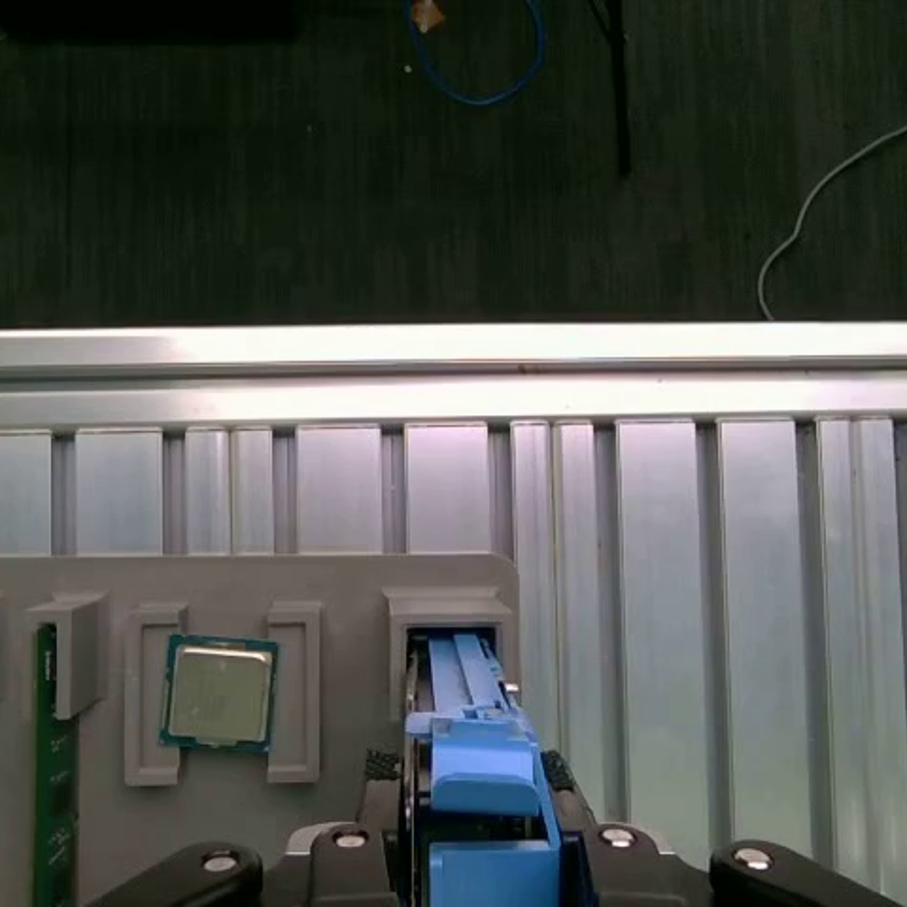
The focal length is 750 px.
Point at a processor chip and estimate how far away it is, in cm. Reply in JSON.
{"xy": [222, 694], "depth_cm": 24.8}
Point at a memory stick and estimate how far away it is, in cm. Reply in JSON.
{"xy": [46, 758], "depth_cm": 23.6}
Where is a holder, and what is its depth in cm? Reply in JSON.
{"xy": [203, 588], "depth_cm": 26.0}
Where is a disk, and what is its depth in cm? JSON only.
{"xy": [484, 796], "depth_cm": 12.0}
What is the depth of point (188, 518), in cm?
26.9
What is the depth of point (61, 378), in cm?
27.0
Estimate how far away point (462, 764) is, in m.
0.12
